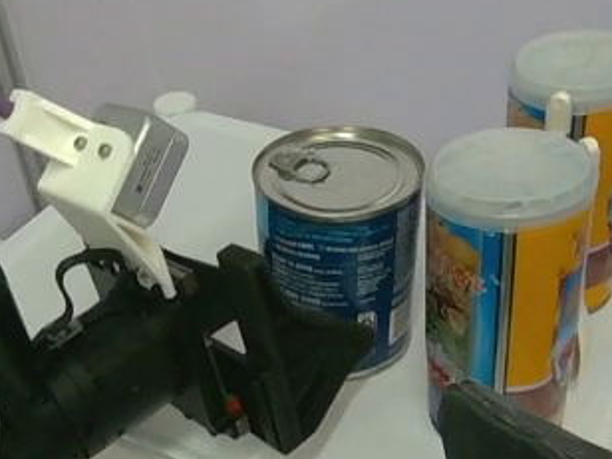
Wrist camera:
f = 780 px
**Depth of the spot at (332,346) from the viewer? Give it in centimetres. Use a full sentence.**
Along the camera's viewing axis, the spot at (332,346) is 37.0cm out.

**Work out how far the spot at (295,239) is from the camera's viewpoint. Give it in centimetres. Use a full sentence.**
As far as I can tell, the spot at (295,239) is 37.7cm from the camera.

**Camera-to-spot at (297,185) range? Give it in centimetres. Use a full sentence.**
The range from the camera to the spot at (297,185) is 38.7cm.

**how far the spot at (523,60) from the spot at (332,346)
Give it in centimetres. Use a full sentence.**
The vector from the spot at (523,60) to the spot at (332,346) has a length of 16.9cm.

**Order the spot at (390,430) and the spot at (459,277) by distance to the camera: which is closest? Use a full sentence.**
The nearer to the camera, of the spot at (390,430) and the spot at (459,277), is the spot at (459,277).

